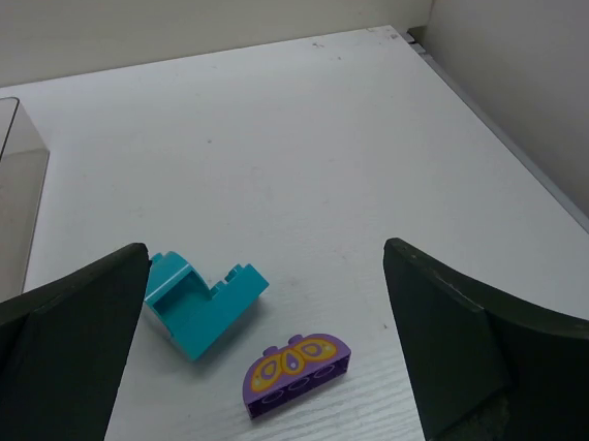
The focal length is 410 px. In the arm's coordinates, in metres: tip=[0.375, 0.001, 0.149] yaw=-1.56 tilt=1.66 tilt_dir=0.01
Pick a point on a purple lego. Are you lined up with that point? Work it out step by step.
Purple lego: pixel (290, 371)
Spot straight below the gripper: (282, 364)
Offset right in the image ≈ 0.004 m
Offset up in the image ≈ -0.004 m
Image right, in the arm's axes = (cos(yaw), sin(yaw)) = (cos(-1.56), sin(-1.56)) = (0.011, -1.000)
Image up, in the arm's axes = (-sin(yaw), cos(yaw)) = (1.000, 0.011)
Move = offset right × image right + offset up × image up = 0.004 × (0.011, -1.000) + (-0.004) × (1.000, 0.011) = (-0.004, -0.004) m
Target = tip + move = (0.375, 0.001) + (-0.004, -0.004) = (0.371, -0.003) m
Distance to move = √((-0.004)² + (-0.004)²) = 0.006 m
Lined up (within 0.02 m)? 0.006 < 0.02, so yes
